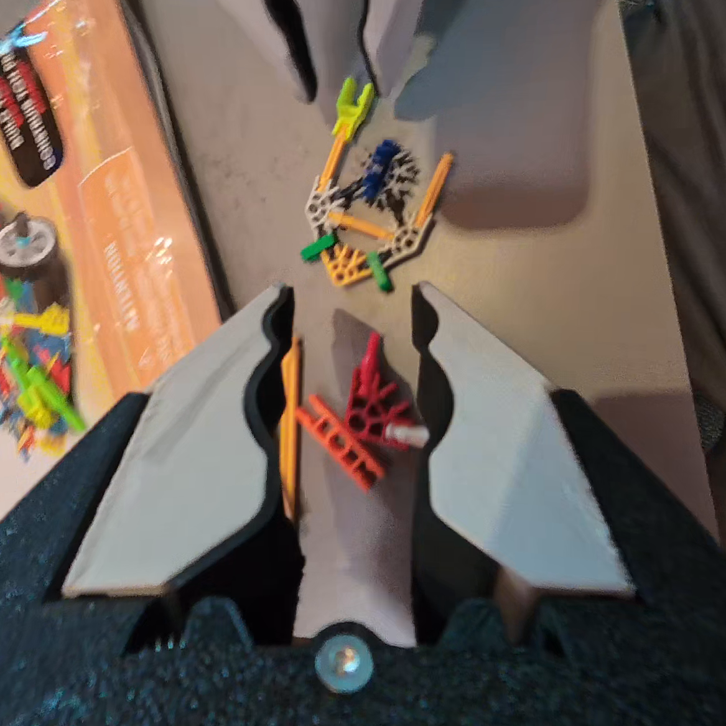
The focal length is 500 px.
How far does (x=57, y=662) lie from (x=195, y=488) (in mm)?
25

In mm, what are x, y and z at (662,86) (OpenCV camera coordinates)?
(145, -135, 239)

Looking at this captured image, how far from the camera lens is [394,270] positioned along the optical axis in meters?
0.174

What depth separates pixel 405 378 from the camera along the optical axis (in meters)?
0.174

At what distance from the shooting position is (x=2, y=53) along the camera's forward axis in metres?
0.206

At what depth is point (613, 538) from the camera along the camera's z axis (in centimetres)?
6.9

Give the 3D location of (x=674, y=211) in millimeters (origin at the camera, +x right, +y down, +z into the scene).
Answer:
(149, -74, 240)

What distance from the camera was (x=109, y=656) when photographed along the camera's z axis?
56 mm

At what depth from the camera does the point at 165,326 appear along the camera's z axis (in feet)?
0.611

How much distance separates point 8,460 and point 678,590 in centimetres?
25.8

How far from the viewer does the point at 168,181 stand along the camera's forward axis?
0.185 meters

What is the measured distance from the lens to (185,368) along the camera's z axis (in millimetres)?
99

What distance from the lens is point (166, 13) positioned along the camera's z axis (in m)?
0.198

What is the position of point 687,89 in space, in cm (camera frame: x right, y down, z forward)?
(15.3, -13.0, 23.4)

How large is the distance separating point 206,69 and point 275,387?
0.158 metres
